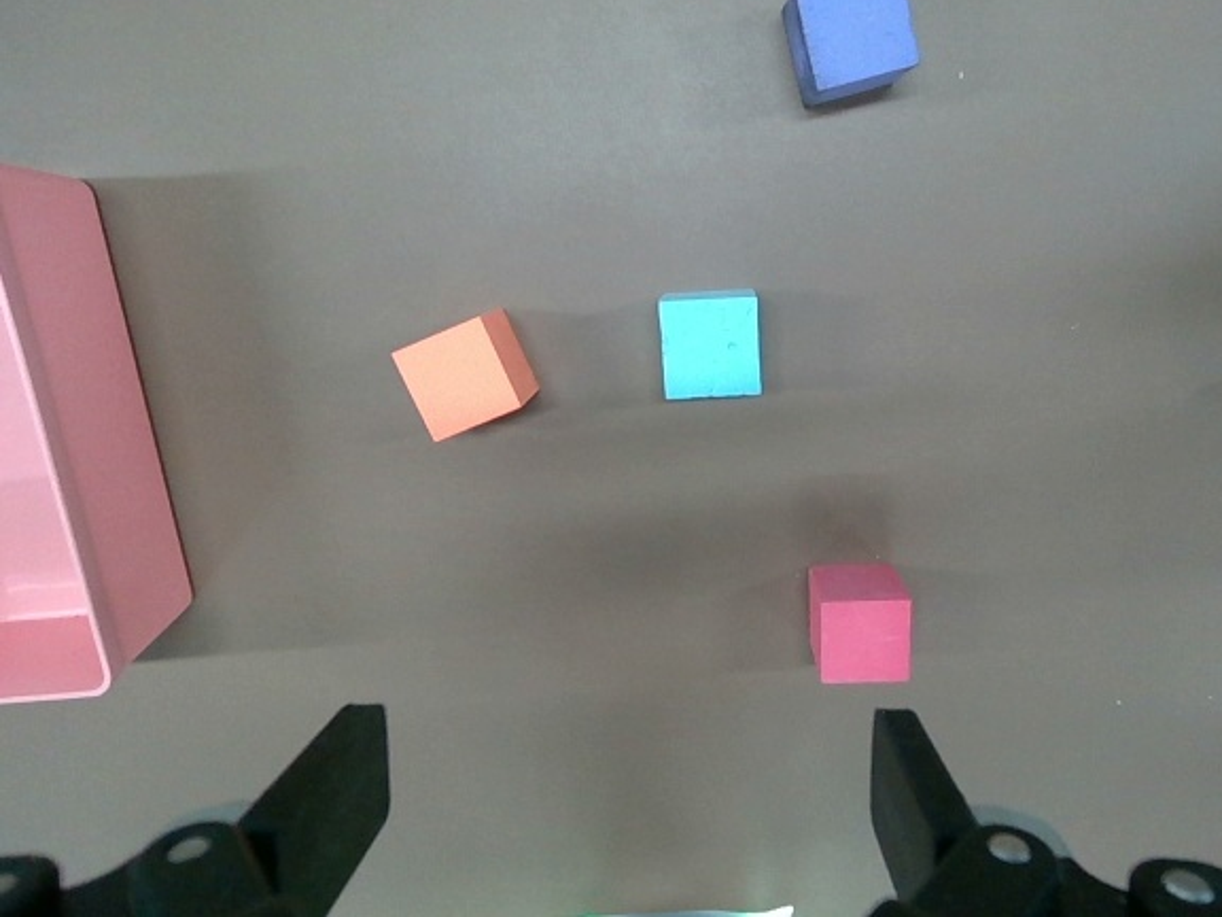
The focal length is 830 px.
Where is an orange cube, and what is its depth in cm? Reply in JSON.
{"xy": [469, 374], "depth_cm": 49.5}
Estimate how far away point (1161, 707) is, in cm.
61.0
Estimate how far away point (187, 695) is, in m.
0.617
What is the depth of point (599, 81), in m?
0.514
